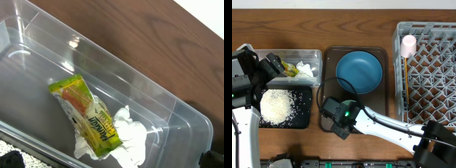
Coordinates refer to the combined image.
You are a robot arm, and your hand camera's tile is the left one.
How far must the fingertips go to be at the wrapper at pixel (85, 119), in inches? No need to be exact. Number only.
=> 8
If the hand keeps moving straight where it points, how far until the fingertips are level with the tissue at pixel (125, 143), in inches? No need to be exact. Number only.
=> 6
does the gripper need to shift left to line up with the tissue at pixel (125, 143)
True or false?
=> False.
